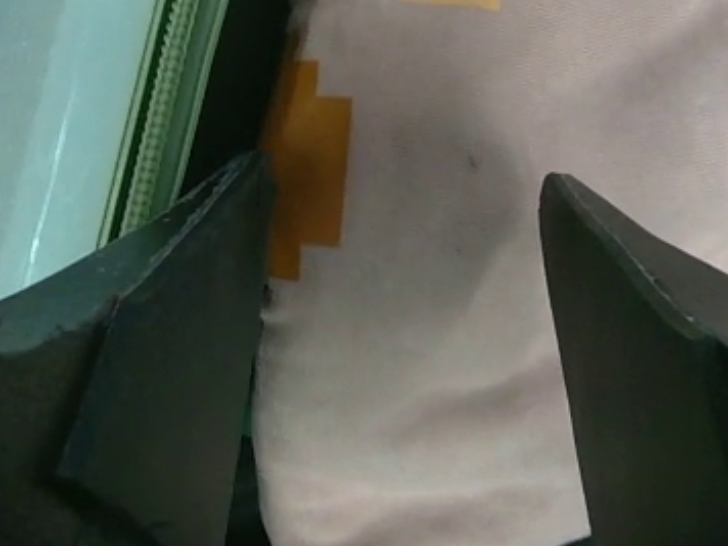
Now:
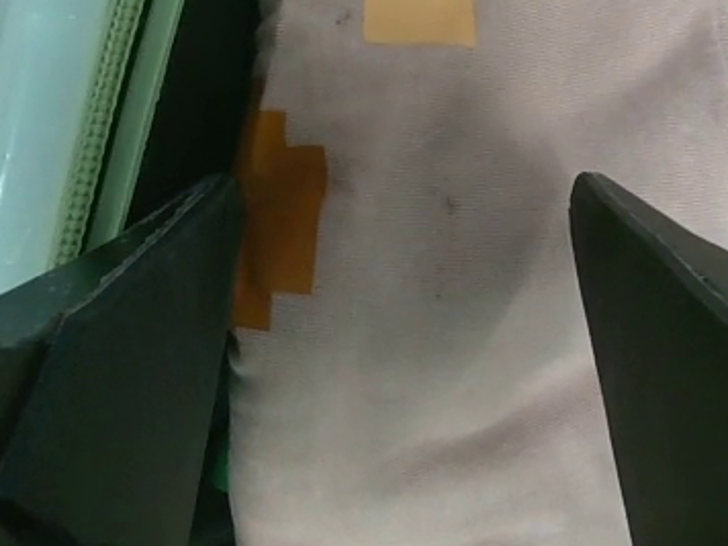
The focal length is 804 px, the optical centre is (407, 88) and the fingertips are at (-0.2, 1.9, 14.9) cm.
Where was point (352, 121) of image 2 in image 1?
[380, 75]
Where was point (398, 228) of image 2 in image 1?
[421, 182]
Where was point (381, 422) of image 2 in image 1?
[399, 372]
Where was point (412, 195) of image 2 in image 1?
[435, 150]
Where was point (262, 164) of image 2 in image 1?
[298, 114]
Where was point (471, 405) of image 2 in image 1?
[485, 360]
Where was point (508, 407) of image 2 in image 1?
[520, 364]
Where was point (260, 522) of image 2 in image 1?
[283, 464]
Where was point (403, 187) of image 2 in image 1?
[427, 141]
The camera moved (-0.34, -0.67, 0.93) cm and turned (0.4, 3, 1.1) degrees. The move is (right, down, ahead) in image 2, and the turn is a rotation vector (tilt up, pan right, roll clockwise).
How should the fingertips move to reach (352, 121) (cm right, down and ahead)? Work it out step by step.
Same point in image 1: (380, 75)
Lens distortion: small
Corrected for the turn = (380, 75) rotated by (-0.4, -3, -1.1) degrees = (338, 82)
Shift in y = 82 − 121 = -39 px
Pixels from centre = 82 − 88 = -6 px
Depth = (focal length × move down − pixels from centre × move ahead) / shift = (804 × (-0.67) − (-6) × 0.93) / (-39) = (-538.68 − (-5.58)) / (-39) = -533.1 / (-39) = 13.7 cm
Right of the camera = (x − centre x) × depth / focal length = (352 − 407) × 13.7 / 804 = -0.9 cm
Down from the camera = (y − centre y) × depth / focal length = (121 − 88) × 13.7 / 804 = 0.6 cm
From the fingertips = (right, down, depth) − fingertips = (-0.9, 0.6, 13.7) − (-0.2, 1.9, 14.9) = (-0.7, -1.3, -1.2) cm
If I closed now, would that point be between the fingertips? no
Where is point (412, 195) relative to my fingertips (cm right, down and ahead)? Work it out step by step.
Same point in image 1: (435, 150)
Lens distortion: small
Corrected for the turn = (435, 150) rotated by (-0.4, -3, -1.1) degrees = (394, 155)
Shift in y = 155 − 195 = -40 px
Pixels from centre = 155 − 88 = 67 px
Depth = (focal length × move down − pixels from centre × move ahead) / shift = (804 × (-0.67) − 67 × 0.93) / (-40) = (-538.68 − 62.31) / (-40) = -600.99 / (-40) = 15.0 cm
Right of the camera = (x − centre x) × depth / focal length = (412 − 407) × 15.0 / 804 = 0.1 cm
Down from the camera = (y − centre y) × depth / focal length = (195 − 88) × 15.0 / 804 = 2.0 cm
From the fingertips = (right, down, depth) − fingertips = (0.1, 2.0, 15.0) − (-0.2, 1.9, 14.9) = (0.3, 0.1, 0.1) cm
If I closed now, would that point be between the fingertips? yes
